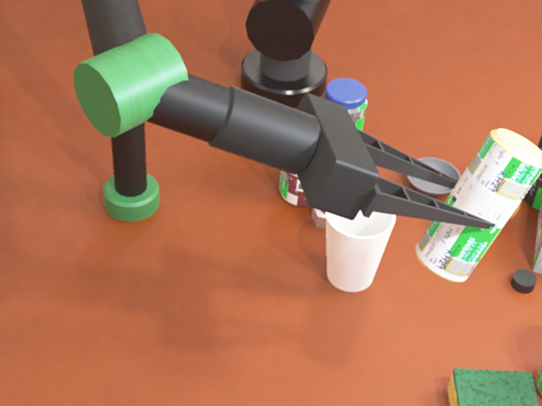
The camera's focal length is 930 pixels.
- The cup at x=356, y=252 — depth, in mm? Use a full sentence.
- In camera coordinates, the cup at x=356, y=252 has a depth of 1154 millimeters.
- Give your best guess for how wide the cap at x=523, y=281 is. Use mm. Use a full sentence.
- The cap at x=523, y=281 is approximately 29 millimeters in width.
- For this image, determine the depth of the cap at x=523, y=281. Use mm. Use a full sentence.
- The cap at x=523, y=281 appears at a camera distance of 1230 millimeters.
- Guess how far the can at x=482, y=199 is from the lens. Use mm. Use a full sentence.
- The can at x=482, y=199 has a depth from the camera of 776 millimeters.
